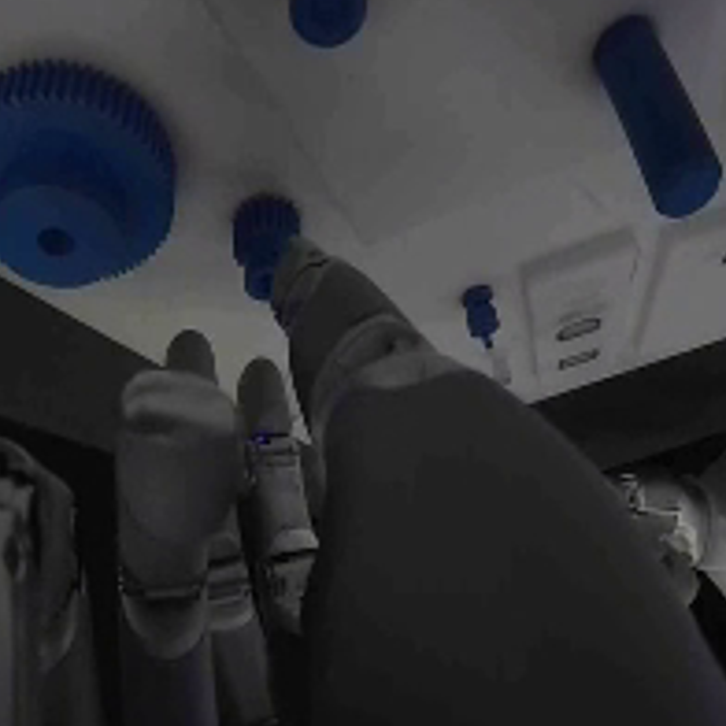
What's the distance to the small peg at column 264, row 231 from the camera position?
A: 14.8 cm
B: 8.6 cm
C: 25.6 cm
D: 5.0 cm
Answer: A: 14.8 cm
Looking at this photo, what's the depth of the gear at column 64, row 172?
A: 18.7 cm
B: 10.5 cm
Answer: B: 10.5 cm
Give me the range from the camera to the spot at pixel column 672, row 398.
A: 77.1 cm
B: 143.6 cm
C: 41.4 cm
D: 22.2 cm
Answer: C: 41.4 cm
